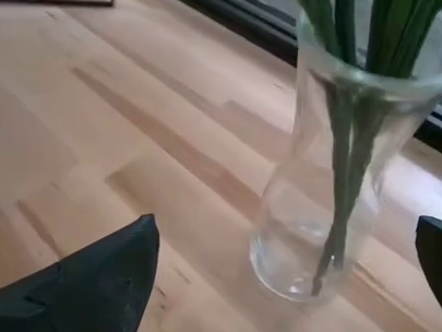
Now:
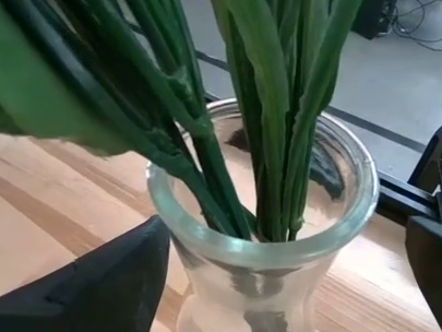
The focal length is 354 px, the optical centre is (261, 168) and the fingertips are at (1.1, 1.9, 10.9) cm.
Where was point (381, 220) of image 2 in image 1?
[437, 154]
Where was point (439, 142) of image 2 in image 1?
out of view
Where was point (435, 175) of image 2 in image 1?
out of view
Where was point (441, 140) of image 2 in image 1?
out of view
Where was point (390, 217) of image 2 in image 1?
out of view
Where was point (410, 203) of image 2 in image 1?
out of view
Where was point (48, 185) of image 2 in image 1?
[140, 92]
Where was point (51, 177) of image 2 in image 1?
[143, 86]
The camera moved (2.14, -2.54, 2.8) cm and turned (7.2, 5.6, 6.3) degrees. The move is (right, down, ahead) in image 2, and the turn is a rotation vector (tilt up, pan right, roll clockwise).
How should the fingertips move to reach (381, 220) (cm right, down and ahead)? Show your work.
Match in image 1: (437, 154)
Lens distortion: small
Corrected for the turn = (437, 154) rotated by (-7.2, -5.6, -6.3) degrees = (396, 182)
Disparity in y = 182 − 220 = -38 px
Pixels from centre = 182 − 168 = 14 px
Depth = (focal length × move down − pixels from centre × move ahead) / disparity = (354 × (-2.54) − 14 × 2.8) / (-38) = (-899.16 − 39.2) / (-38) = -938.36 / (-38) = 24.7 cm
Right of the camera = (x − centre x) × depth / focal length = (381 − 261) × 24.7 / 354 = 8.4 cm
Down from the camera = (y − centre y) × depth / focal length = (220 − 168) × 24.7 / 354 = 3.6 cm
From the fingertips = (right, down, depth) − fingertips = (8.4, 3.6, 24.7) − (1.1, 1.9, 10.9) = (7.3, 1.7, 13.8) cm
If I closed now, would that point be between the fingertips? no
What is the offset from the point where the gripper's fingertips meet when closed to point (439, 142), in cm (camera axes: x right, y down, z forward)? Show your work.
Match in image 1: out of view, so can't triangulate
Depth by eye ≈ 26.8 cm
Right of the camera = (x − centre x) × depth / focal length = (439 − 261) × 26.8 / 354 = 13.5 cm
Down from the camera = (y − centre y) × depth / focal length = (142 − 168) × 26.8 / 354 = -2.0 cm
From the fingertips = (right, down, depth) − fingertips = (13.5, -2.0, 26.8) − (1.1, 1.9, 10.9) = (12.4, -3.9, 15.9) cm
If I closed now, would that point be between the fingertips? no
